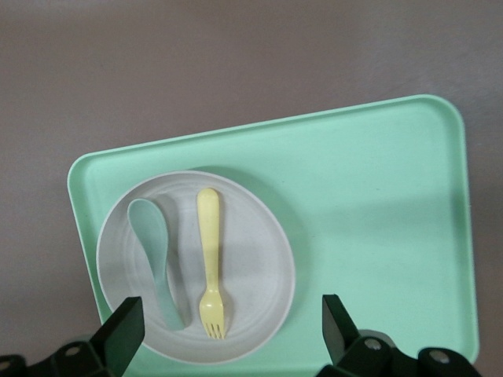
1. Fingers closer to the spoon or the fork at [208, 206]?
fork
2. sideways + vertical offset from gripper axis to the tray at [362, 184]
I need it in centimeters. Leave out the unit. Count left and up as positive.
[-11.3, +5.1]
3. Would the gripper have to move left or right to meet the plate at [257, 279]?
right
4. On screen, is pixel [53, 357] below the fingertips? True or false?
True
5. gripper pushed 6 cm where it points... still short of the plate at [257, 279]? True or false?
True
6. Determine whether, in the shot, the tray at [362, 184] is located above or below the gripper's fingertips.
Above
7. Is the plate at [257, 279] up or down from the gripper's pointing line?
down
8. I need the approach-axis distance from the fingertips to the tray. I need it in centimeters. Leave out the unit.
12.2
